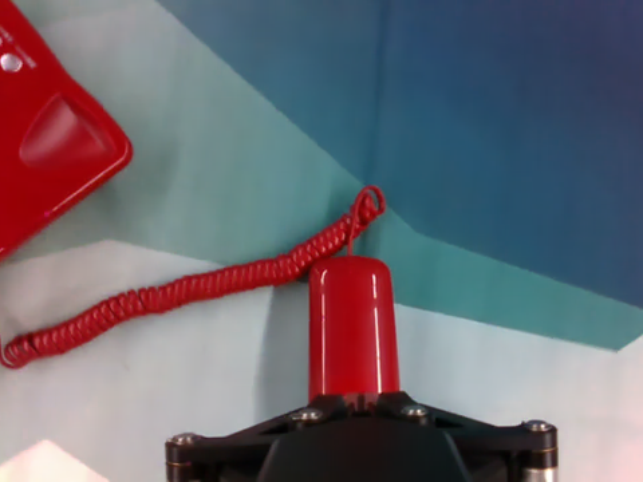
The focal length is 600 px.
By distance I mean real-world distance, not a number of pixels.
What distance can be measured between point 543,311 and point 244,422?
0.600 ft

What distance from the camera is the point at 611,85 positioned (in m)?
0.366

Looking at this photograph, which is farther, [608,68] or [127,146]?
[608,68]

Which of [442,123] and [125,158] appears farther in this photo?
[442,123]

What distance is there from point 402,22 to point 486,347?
0.653 feet

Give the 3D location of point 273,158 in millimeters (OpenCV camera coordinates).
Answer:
(-27, -47, 348)

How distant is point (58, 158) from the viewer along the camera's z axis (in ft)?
1.023

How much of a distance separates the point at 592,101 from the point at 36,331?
1.123 feet

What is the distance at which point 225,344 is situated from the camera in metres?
0.336

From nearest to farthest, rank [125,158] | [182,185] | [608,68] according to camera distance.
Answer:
[125,158] < [182,185] < [608,68]

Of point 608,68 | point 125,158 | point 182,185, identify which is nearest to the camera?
point 125,158

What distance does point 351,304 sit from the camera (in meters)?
0.314

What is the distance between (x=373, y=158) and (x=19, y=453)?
0.803 ft

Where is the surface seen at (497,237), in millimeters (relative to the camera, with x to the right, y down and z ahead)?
(104, -2, 353)

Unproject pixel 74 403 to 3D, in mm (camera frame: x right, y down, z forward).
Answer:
(-129, 85, 327)

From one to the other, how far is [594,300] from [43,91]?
1.060 ft

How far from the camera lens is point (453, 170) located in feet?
1.164

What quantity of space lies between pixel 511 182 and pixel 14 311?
284 mm

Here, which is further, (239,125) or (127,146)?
(239,125)

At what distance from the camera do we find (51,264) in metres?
0.333

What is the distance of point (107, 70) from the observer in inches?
13.61

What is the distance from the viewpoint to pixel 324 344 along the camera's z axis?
0.311m

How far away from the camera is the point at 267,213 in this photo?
345mm
